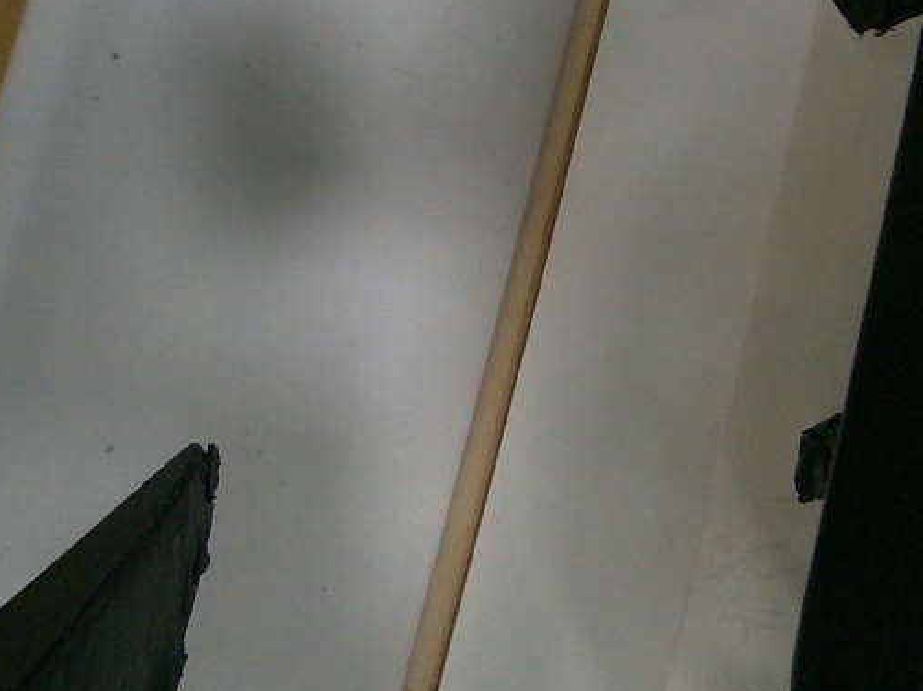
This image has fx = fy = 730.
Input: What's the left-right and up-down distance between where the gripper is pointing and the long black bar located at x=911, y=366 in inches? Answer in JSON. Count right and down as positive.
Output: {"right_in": 1.7, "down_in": -1.0}
